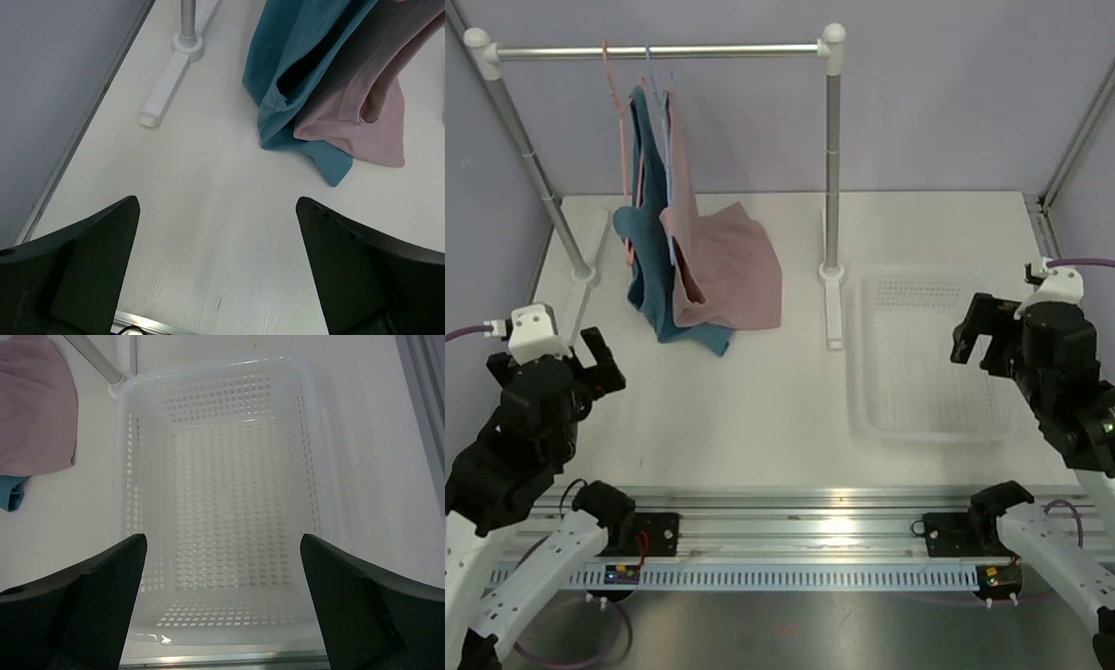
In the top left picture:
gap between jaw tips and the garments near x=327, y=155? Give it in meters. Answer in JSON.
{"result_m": 0.340}
